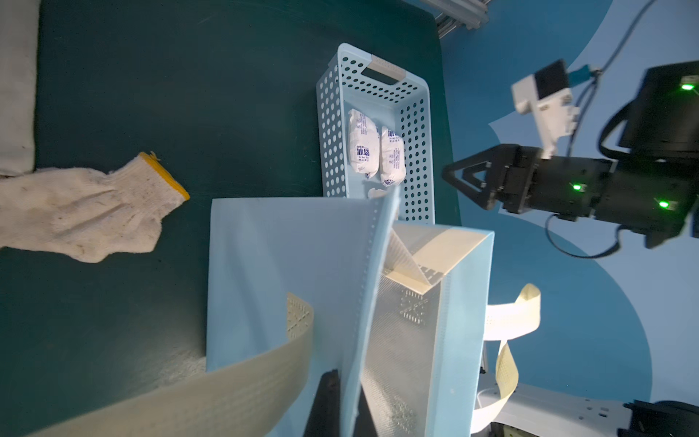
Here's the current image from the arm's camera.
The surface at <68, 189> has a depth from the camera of 24.4 cm.
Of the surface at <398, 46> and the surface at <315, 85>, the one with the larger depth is the surface at <398, 46>.
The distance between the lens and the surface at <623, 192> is 22.3 cm.
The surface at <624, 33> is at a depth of 41.5 cm.
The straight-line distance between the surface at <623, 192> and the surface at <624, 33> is 40.5 cm.
